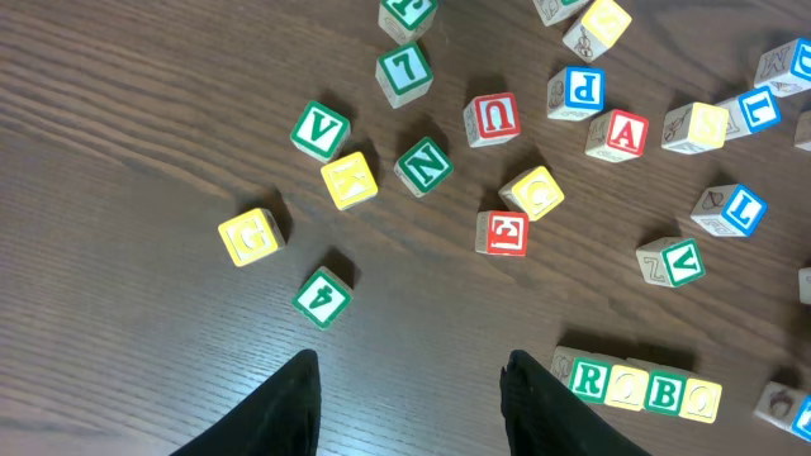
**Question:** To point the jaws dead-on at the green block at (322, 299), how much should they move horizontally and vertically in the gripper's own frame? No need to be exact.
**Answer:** left: 6 centimeters / down: 9 centimeters

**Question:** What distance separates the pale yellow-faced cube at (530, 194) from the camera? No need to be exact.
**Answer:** approximately 29 centimeters

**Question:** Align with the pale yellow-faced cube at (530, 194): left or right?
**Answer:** right

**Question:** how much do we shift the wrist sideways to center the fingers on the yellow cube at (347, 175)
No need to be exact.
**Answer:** left: 4 centimeters

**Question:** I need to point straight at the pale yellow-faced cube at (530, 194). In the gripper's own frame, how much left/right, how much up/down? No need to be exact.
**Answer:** right: 9 centimeters / down: 3 centimeters

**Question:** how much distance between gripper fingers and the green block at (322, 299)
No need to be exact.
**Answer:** approximately 19 centimeters

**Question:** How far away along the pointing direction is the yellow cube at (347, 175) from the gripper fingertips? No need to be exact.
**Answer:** approximately 19 centimeters

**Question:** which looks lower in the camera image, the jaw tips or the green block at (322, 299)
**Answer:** the jaw tips

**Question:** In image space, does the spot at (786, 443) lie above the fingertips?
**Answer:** no

